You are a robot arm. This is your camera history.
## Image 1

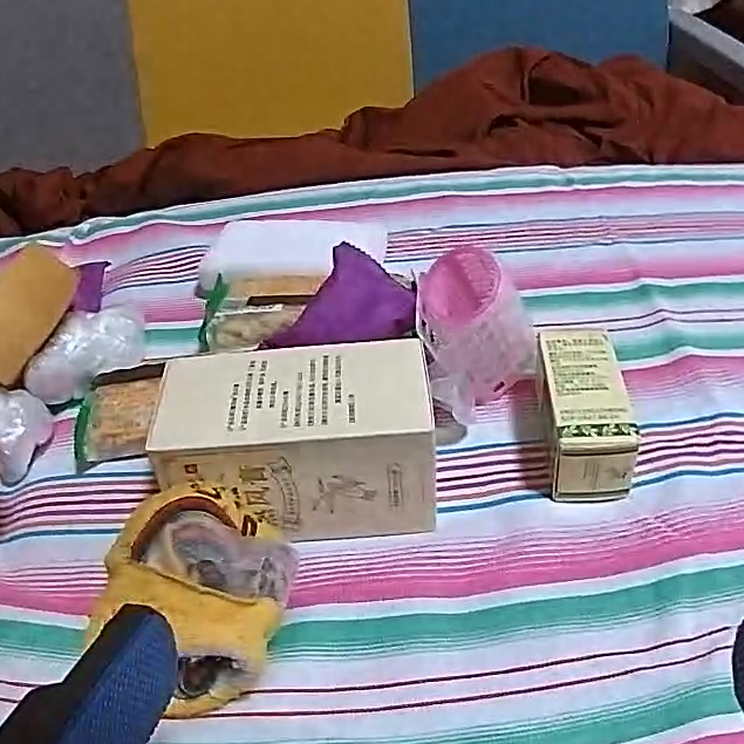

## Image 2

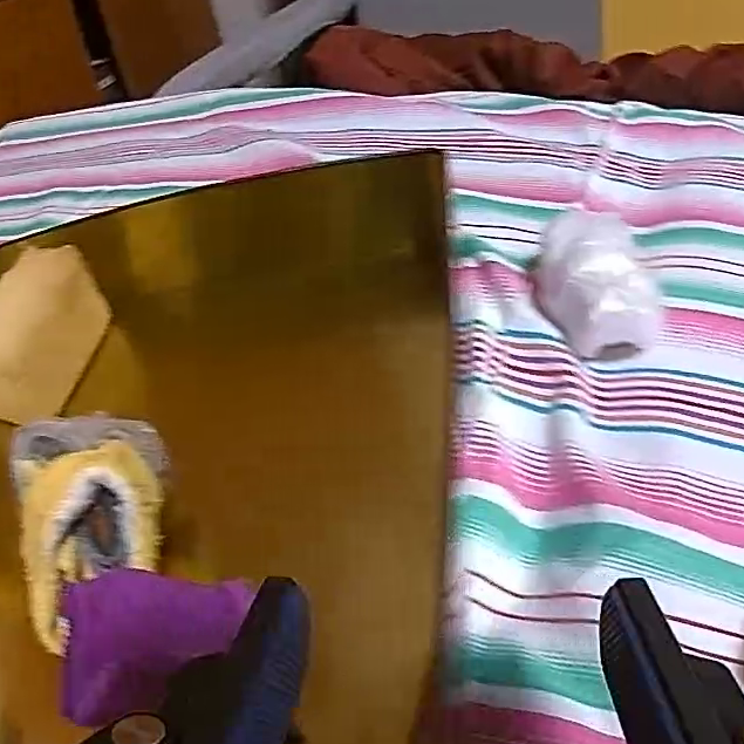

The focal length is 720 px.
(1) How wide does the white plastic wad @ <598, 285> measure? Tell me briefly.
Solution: In reality, the white plastic wad @ <598, 285> is 4.4 cm wide.
